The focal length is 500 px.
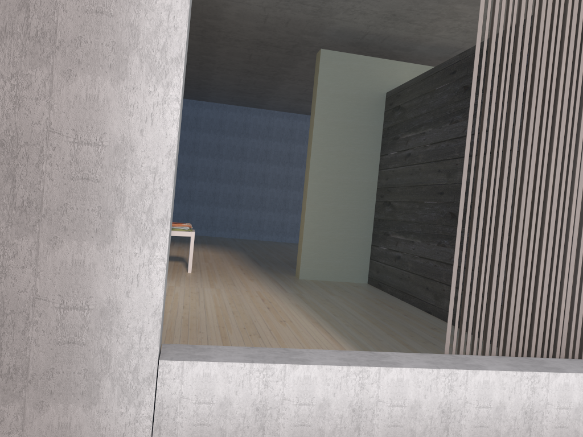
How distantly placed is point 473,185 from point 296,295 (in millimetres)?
1765

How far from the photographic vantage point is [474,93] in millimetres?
1991

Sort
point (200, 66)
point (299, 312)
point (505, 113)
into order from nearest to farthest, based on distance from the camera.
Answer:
point (505, 113) → point (299, 312) → point (200, 66)

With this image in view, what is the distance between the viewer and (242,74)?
7915 mm

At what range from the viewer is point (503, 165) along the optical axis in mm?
2068

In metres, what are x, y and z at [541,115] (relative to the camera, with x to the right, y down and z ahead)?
(1.04, -0.43, 2.09)

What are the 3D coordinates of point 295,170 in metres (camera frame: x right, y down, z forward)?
(0.09, -1.03, 10.83)

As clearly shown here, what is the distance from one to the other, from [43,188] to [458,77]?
11.4 feet

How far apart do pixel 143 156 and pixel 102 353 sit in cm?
62

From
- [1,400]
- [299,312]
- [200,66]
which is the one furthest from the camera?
[200,66]

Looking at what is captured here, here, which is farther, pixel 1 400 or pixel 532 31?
pixel 532 31

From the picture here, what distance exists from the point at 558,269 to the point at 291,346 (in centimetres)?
143

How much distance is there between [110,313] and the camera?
1.55 metres

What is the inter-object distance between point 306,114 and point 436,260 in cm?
710

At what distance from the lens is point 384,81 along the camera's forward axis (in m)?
5.62

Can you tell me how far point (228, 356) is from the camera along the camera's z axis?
1699 millimetres

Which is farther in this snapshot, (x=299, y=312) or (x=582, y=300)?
(x=299, y=312)

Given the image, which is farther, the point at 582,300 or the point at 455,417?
the point at 582,300

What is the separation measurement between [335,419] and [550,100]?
152cm

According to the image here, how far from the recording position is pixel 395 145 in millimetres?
5224

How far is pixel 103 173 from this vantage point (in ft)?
5.03

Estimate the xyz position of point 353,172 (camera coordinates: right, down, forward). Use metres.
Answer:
(0.69, -0.51, 5.59)

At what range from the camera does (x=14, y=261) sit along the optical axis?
1494mm
